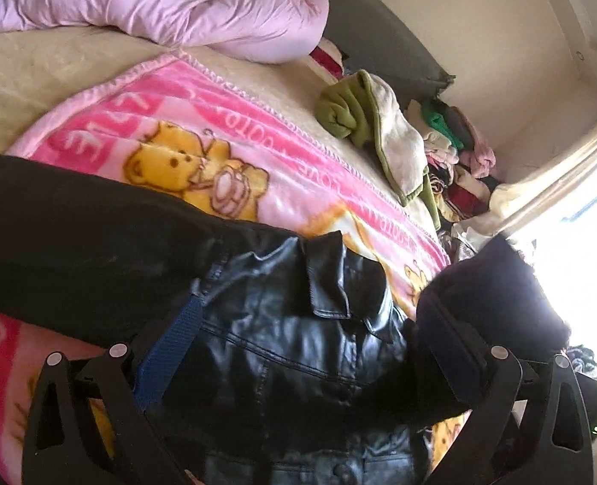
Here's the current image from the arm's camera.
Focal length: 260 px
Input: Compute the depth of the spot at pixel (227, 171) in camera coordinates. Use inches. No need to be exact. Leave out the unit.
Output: 15
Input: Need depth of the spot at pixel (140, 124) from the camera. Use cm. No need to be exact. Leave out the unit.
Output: 29
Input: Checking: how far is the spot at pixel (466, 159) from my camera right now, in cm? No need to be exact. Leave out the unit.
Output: 149
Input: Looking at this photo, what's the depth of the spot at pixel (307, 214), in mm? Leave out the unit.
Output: 451
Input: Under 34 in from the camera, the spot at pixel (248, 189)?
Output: Yes
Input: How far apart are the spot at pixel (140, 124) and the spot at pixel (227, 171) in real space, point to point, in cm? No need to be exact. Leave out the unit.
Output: 15
